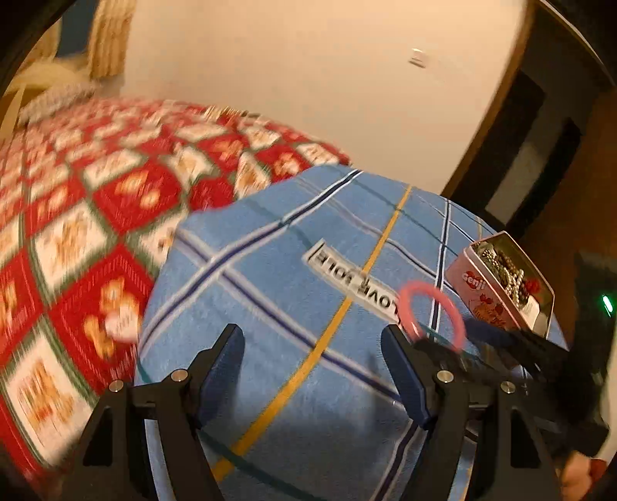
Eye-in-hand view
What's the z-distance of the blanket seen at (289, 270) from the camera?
16.7 cm
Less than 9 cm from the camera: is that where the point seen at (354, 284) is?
No
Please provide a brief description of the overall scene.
A black gripper extends over a blue striped cloth, close to a pink ring and a pink container filled with small items. To the left lies a red patterned fabric with pictures in white diamonds. A pale wall and a dark opening are visible in the background.
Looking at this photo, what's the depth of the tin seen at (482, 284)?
19.9 cm
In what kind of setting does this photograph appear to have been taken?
Indoors, in a furnished room
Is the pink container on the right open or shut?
The pink container is open.
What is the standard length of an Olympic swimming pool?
A standard Olympic swimming pool is 50 metres long.
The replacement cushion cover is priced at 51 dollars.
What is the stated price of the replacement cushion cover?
51 dollars
